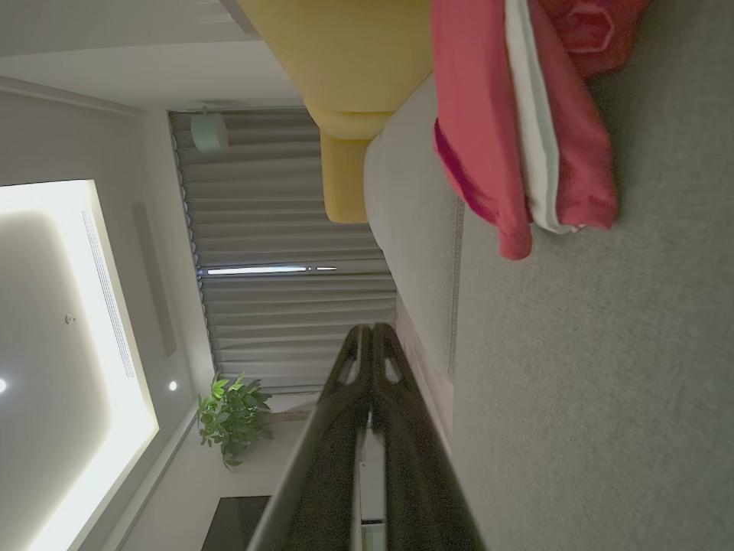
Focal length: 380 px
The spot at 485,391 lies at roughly 11.9 in from the camera.
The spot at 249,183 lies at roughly 140.7 in from the camera.
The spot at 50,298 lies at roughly 96.5 in from the camera.
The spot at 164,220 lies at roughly 140.8 in from the camera.
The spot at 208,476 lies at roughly 121.8 in from the camera.
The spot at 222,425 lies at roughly 126.5 in from the camera.
